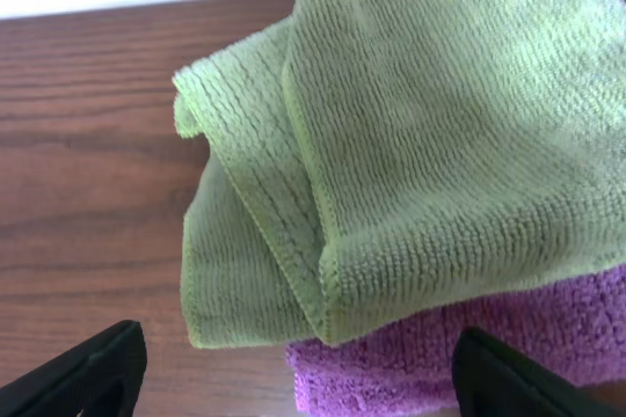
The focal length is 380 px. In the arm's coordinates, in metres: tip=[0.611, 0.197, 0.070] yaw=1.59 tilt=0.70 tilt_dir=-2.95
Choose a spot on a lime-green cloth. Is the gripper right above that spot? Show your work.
Lime-green cloth: pixel (434, 129)
Going straight down, the gripper lands at: (304, 332)
Offset right in the image ≈ 0.042 m
Offset up in the image ≈ 0.063 m
Image right, in the arm's axes = (cos(yaw), sin(yaw)) = (cos(1.59), sin(1.59)) = (-0.019, 1.000)
Image up, in the arm's axes = (-sin(yaw), cos(yaw)) = (-1.000, -0.019)
Move = offset right × image right + offset up × image up = 0.042 × (-0.019, 1.000) + 0.063 × (-1.000, -0.019) = (-0.064, 0.041) m
Goal = tip + move = (0.611, 0.197) + (-0.064, 0.041) = (0.547, 0.238) m
Length of the move = √((-0.064)² + 0.041²) = 0.076 m
Lined up (within 0.02 m)? 0.076 ≥ 0.02, so no
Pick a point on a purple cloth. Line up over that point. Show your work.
Purple cloth: pixel (583, 323)
Going straight down, the gripper lands at: (304, 332)
Offset right in the image ≈ 0.094 m
Offset up in the image ≈ 0.003 m
Image right, in the arm's axes = (cos(yaw), sin(yaw)) = (cos(1.59), sin(1.59)) = (-0.019, 1.000)
Image up, in the arm's axes = (-sin(yaw), cos(yaw)) = (-1.000, -0.019)
Move = offset right × image right + offset up × image up = 0.094 × (-0.019, 1.000) + 0.003 × (-1.000, -0.019) = (-0.005, 0.094) m
Goal = tip + move = (0.611, 0.197) + (-0.005, 0.094) = (0.606, 0.291) m
Length of the move = √((-0.005)² + 0.094²) = 0.094 m
Lined up before moving (within 0.02 m)? 0.094 ≥ 0.02, so no
